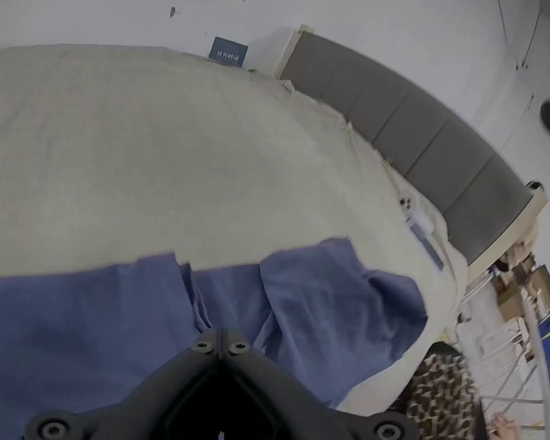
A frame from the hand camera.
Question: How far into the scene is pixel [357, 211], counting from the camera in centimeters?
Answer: approx. 45.6 centimeters

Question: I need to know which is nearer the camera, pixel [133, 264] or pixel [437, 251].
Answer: pixel [133, 264]

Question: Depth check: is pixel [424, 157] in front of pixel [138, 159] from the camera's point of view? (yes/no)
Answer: no

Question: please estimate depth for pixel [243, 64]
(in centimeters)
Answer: approx. 106.3 centimeters

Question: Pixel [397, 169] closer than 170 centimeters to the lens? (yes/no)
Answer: yes

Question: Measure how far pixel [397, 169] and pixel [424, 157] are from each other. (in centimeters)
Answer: approx. 9.9 centimeters

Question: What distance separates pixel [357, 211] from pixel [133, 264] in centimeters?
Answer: approx. 39.6 centimeters

